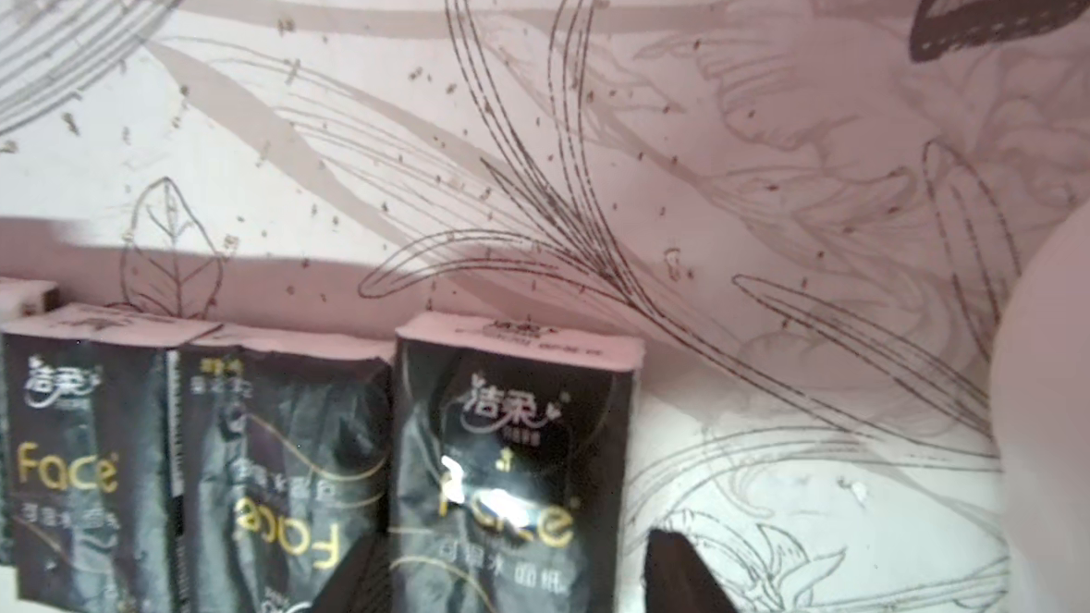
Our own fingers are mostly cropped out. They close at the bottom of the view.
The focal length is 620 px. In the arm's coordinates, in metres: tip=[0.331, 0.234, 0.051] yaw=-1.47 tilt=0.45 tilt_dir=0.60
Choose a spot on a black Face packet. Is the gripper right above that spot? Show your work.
Black Face packet: at (86, 357)
Spot straight below the gripper: (545, 505)
Error right in the picture ≈ -0.102 m
Error up in the picture ≈ 0.018 m
Picture right, in the arm's axes = (cos(yaw), sin(yaw)) = (cos(-1.47), sin(-1.47)) = (0.101, -0.995)
Picture up, in the arm's axes = (-sin(yaw), cos(yaw)) = (0.995, 0.101)
Move = error right * picture right + error up * picture up = -0.102 * (0.101, -0.995) + 0.018 * (0.995, 0.101) = (0.008, 0.103) m
Goal = tip + move = (0.331, 0.234) + (0.008, 0.103) = (0.339, 0.337) m
Distance to move = sqrt(0.008^2 + 0.103^2) = 0.103 m
Lined up (within 0.02 m)? 0.103 >= 0.02, so no
